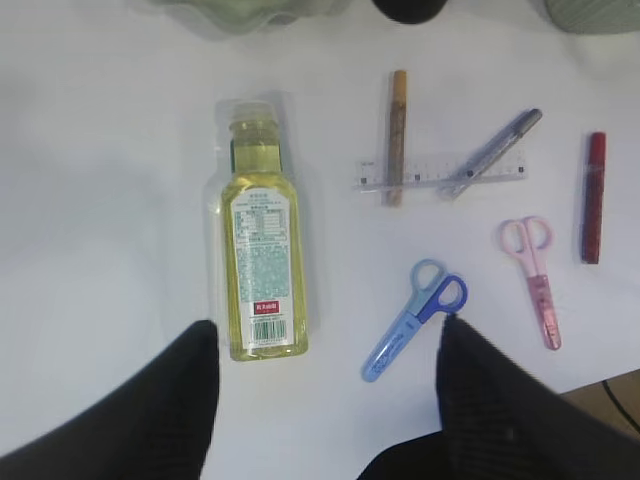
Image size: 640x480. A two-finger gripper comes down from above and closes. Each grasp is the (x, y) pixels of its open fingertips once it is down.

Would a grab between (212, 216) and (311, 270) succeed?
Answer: Yes

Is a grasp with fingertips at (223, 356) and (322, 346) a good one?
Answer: No

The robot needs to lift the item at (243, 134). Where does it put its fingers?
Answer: [[210, 230], [309, 225]]

